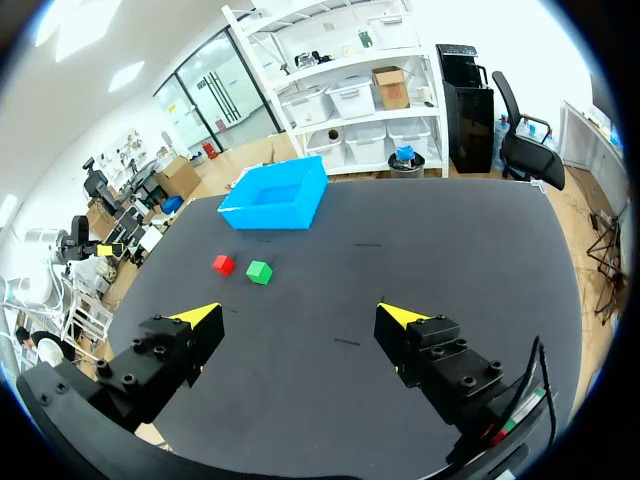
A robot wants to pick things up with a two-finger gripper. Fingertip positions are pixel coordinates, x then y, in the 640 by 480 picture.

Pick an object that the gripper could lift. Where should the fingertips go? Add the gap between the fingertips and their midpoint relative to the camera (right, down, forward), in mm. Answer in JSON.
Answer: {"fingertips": [[251, 292], [269, 259]], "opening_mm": 71, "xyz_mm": [-86, 75, 372]}

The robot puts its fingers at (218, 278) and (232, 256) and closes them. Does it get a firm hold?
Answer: Yes

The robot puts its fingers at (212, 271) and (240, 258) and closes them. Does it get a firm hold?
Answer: Yes

